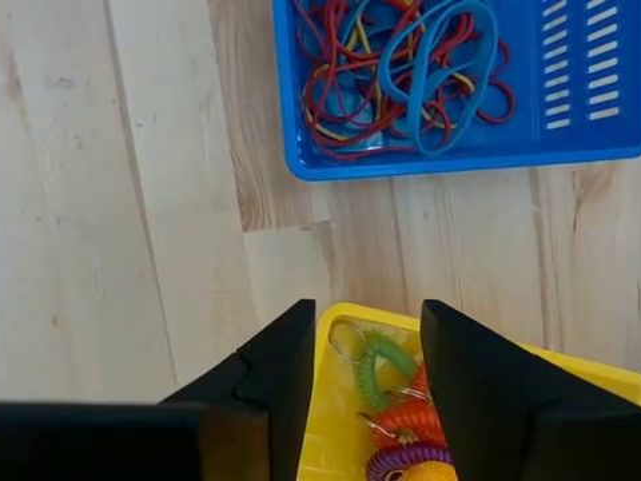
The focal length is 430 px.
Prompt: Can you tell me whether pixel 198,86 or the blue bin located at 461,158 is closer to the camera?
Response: the blue bin located at 461,158

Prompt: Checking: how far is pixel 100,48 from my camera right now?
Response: 19.9 cm

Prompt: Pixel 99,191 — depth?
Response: 20.4 cm

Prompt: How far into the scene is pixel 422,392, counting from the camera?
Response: 21.4 cm

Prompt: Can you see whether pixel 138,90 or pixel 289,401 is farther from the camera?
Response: pixel 138,90

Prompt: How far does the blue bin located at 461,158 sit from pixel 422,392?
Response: 11.6 cm

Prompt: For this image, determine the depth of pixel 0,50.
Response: 19.4 cm

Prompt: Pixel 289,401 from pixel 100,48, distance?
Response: 19.6 cm

